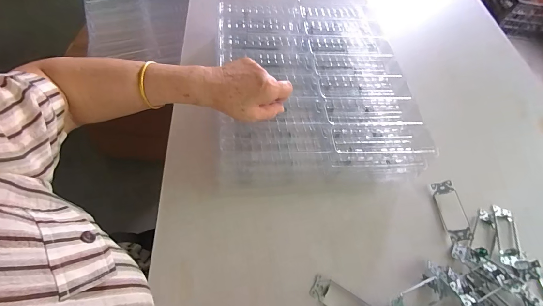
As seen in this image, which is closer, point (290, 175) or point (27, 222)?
point (27, 222)

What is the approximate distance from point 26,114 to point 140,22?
669 mm

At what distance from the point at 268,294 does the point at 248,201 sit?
14.6cm

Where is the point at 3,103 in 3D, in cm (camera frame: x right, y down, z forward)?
(-26.1, -4.8, 26.0)

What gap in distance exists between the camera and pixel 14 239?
209 millimetres

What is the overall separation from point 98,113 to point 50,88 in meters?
0.068

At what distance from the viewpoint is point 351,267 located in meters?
0.456

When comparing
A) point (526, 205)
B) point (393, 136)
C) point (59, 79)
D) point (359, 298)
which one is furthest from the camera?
point (526, 205)

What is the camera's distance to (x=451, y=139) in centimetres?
61.8

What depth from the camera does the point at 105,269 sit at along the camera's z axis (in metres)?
0.249

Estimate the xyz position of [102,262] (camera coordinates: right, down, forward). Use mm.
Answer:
(-155, 100, 254)

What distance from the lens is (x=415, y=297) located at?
0.445 metres

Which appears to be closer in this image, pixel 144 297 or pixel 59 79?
pixel 144 297

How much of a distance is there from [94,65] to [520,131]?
82.9 cm

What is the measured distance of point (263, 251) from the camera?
0.457 metres

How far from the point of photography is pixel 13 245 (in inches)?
8.13

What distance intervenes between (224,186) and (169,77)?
0.207 m

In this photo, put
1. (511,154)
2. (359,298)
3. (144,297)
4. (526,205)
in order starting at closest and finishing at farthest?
(144,297) → (359,298) → (526,205) → (511,154)

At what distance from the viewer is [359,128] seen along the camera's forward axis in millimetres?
476

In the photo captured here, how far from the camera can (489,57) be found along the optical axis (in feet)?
2.469

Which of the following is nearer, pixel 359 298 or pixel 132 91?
pixel 132 91

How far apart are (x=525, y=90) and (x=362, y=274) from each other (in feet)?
2.053

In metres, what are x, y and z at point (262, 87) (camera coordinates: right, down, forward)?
(-0.013, -0.091, 0.385)
